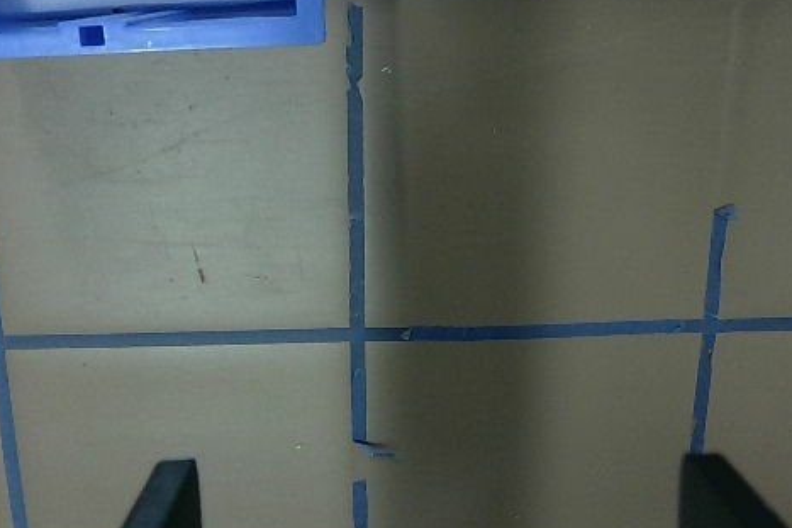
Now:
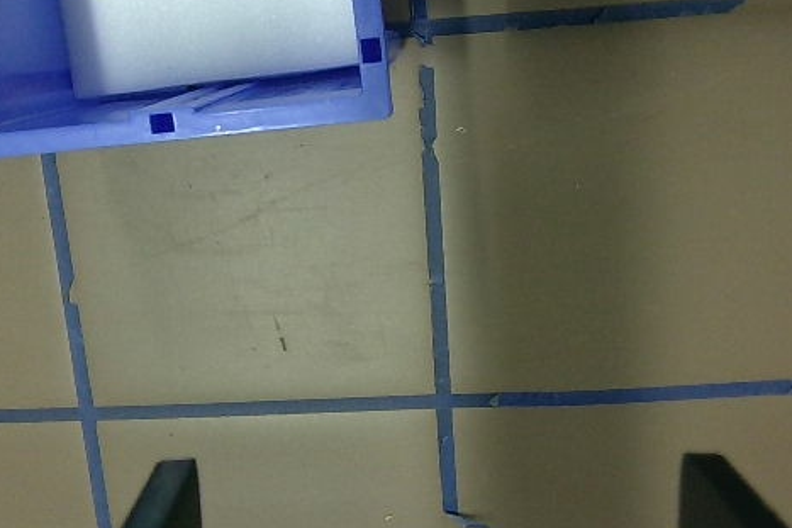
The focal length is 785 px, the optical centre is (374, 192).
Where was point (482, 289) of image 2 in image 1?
[399, 227]
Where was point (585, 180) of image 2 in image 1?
[502, 125]
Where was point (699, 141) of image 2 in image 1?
[609, 93]
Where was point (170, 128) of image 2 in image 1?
[100, 41]
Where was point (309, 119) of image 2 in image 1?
[242, 40]
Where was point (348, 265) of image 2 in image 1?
[270, 199]
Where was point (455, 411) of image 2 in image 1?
[368, 344]
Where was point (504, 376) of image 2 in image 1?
[416, 311]
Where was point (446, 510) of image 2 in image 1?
[355, 439]
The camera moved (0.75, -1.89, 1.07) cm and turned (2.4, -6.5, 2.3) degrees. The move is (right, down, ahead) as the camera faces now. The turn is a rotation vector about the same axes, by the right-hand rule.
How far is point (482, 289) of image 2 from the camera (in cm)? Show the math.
Match in image 1: (399, 227)
Lens distortion: small
Without the rotation = (399, 227) rotated by (-2.4, 6.5, -2.3) degrees = (491, 258)
Shift in y = 258 - 289 = -31 px
Pixels from centre = 258 - 192 = 66 px
Depth = (focal length * move down - pixels from centre * move ahead) / shift = (785 * (-1.89) - 66 * 1.07) / (-31) = (-1483.65 - 70.62) / (-31) = -1554.27 / (-31) = 50.1 cm
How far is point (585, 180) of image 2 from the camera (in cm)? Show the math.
Match in image 1: (502, 125)
Lens distortion: small
Without the rotation = (502, 125) rotated by (-2.4, 6.5, -2.3) degrees = (593, 150)
Shift in y = 150 - 180 = -30 px
Pixels from centre = 150 - 192 = -42 px
Depth = (focal length * move down - pixels from centre * move ahead) / shift = (785 * (-1.89) - (-42) * 1.07) / (-30) = (-1483.65 - (-44.94)) / (-30) = -1438.71 / (-30) = 48.0 cm
